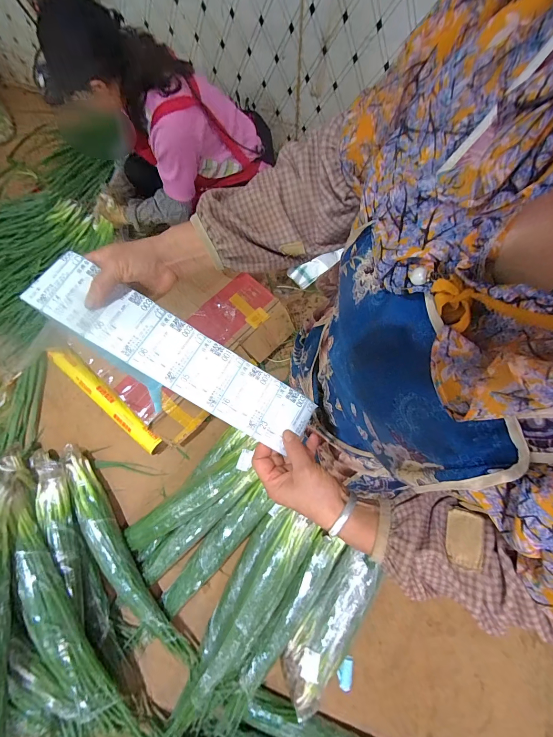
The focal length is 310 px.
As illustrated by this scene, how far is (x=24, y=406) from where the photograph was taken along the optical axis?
1240 mm

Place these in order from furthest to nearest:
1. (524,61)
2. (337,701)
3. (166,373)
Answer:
(337,701) > (166,373) > (524,61)

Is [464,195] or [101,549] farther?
[101,549]

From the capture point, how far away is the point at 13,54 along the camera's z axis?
5.228 ft

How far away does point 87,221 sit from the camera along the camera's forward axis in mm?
1332

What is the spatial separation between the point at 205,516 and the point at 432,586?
91.6 centimetres

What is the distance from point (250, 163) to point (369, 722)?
5.871 ft

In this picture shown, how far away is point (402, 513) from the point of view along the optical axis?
0.296m

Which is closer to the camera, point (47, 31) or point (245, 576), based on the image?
point (47, 31)

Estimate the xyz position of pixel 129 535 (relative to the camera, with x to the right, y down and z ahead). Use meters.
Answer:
(-0.497, 0.565, 1.050)

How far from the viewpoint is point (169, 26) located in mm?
1171

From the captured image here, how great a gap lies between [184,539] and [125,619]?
30.1 centimetres

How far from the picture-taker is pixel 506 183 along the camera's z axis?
17.2cm

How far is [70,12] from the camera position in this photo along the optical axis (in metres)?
0.674

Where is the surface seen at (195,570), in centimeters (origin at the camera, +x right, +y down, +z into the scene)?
(-26.9, 67.2, 103.4)

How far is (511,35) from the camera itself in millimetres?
159

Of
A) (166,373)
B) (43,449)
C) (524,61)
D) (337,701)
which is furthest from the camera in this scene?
(43,449)

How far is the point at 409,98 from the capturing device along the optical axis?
22.8 cm

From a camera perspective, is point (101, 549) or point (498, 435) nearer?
point (498, 435)

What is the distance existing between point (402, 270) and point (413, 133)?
0.093m

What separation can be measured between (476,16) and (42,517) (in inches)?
54.05

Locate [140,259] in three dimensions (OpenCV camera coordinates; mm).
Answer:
(-141, -113, 322)

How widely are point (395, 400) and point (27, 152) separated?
2034 millimetres
